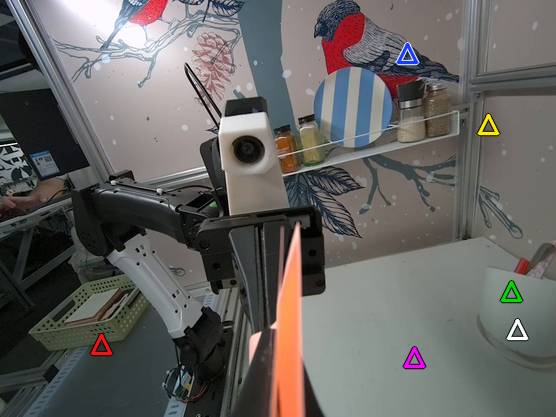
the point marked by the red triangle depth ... 26.6 inches
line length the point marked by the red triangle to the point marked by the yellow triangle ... 47.6 inches
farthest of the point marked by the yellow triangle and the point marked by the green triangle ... the point marked by the yellow triangle
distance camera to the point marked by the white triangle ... 15.5 inches
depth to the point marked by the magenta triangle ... 18.2 inches
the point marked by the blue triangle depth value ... 23.6 inches
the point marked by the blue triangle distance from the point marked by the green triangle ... 21.3 inches
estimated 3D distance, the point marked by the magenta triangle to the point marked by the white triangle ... 6.7 inches
